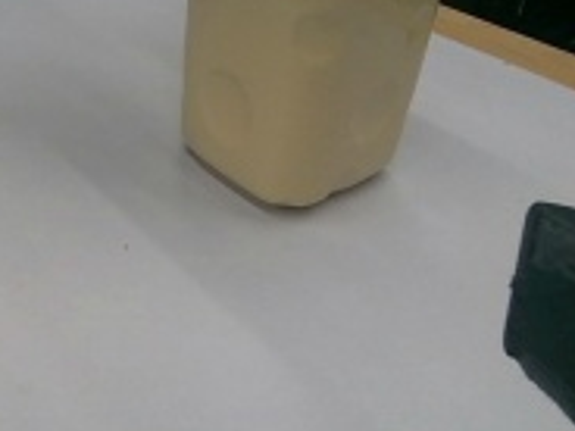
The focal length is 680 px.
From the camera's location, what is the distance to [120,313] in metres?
0.240

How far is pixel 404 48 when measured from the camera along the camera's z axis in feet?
0.916

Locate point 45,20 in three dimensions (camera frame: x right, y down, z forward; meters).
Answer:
(-0.160, -0.130, 0.427)

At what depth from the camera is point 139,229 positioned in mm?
278

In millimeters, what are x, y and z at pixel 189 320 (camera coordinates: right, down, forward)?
(-36, 38, 244)

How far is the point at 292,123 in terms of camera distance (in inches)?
10.59

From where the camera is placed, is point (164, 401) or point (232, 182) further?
point (232, 182)

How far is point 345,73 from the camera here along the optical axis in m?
0.262

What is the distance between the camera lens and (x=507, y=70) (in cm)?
44.6

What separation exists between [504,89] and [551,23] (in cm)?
168.7

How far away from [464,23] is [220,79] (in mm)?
314

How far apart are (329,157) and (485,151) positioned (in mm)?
112

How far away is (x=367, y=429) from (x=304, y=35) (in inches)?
5.25

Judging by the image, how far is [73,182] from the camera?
0.296 metres

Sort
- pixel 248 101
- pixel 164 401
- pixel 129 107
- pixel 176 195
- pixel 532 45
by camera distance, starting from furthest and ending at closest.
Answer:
pixel 532 45, pixel 129 107, pixel 176 195, pixel 248 101, pixel 164 401

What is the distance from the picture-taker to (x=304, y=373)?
23.5 centimetres

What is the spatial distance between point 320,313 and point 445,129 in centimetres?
16.1

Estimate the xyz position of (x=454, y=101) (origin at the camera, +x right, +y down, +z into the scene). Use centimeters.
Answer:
(9.0, -6.4, 40.5)

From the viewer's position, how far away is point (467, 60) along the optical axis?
0.451 m

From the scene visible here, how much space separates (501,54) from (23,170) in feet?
1.140

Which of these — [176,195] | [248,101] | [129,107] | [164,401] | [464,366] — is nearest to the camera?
[164,401]

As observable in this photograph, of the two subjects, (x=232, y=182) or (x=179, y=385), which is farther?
(x=232, y=182)

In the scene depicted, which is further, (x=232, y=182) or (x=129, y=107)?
(x=129, y=107)
